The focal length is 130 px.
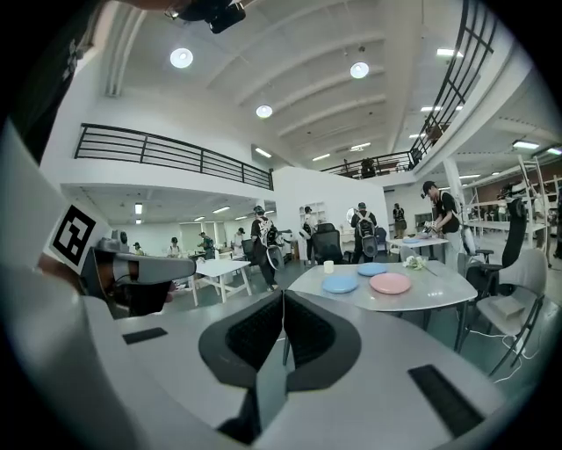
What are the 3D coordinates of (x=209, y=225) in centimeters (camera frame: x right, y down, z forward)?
(-351.9, -1.3, 583.7)

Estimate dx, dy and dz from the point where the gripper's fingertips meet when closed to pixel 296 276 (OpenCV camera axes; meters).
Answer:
(0.315, 1.129, 2.851)

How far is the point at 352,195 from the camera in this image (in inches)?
151.76

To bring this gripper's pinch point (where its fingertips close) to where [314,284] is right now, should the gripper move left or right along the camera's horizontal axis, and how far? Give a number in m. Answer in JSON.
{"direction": "right", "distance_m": 0.233}

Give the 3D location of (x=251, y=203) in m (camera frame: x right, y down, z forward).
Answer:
(-1.193, -0.842, 4.883)

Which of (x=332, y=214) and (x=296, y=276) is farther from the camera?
(x=332, y=214)

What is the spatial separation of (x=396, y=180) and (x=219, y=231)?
25.851 feet

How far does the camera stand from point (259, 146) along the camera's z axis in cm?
477.9

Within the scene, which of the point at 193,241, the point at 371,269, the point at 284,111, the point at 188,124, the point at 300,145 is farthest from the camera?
the point at 300,145

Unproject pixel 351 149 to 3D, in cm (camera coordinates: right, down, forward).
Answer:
(333.4, -369.4, 550.1)

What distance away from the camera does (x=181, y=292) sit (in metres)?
2.465

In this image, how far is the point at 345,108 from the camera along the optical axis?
3849 mm

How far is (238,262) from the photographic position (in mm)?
1865

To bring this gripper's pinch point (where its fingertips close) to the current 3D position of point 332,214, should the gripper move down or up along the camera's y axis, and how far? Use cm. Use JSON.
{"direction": "up", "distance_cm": 43.2}

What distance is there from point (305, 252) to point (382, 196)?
3016mm

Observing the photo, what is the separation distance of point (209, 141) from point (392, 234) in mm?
7154

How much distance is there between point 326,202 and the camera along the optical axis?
165.33 inches

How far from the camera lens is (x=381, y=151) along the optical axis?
490.6 cm

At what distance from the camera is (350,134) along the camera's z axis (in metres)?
5.282

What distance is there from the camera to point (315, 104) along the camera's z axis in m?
3.969

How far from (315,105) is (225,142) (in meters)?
3.741

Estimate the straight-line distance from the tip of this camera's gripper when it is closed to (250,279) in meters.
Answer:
3.328

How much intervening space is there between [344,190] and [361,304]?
4064mm

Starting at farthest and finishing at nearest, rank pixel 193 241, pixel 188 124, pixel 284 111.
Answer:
pixel 193 241 > pixel 284 111 > pixel 188 124

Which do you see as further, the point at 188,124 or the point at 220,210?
the point at 220,210

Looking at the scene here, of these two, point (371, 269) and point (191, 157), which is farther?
point (191, 157)

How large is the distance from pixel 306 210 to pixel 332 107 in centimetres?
436.9
